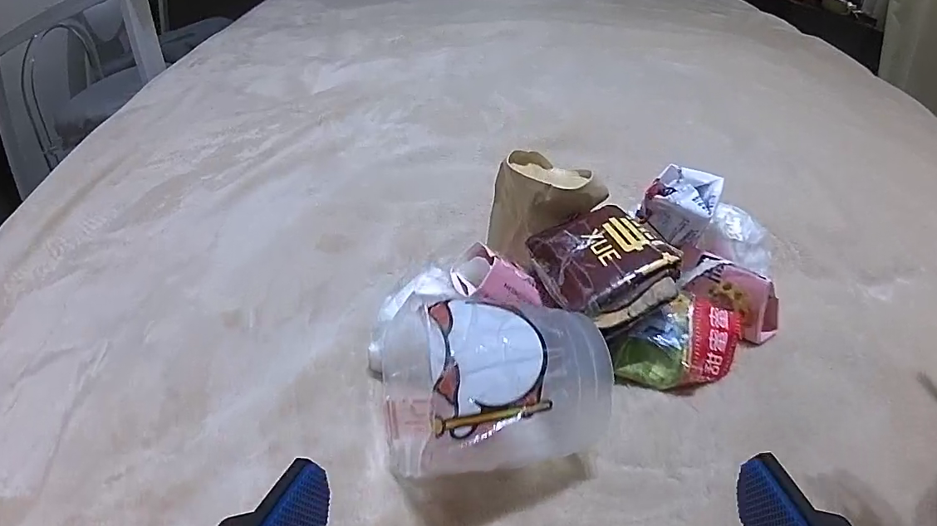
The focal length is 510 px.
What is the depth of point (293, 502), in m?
0.091
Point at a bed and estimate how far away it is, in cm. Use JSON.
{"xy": [202, 201], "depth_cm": 34.0}
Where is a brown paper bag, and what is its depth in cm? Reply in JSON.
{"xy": [538, 192], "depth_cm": 23.7}
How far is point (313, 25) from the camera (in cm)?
81.3
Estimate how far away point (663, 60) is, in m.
0.633
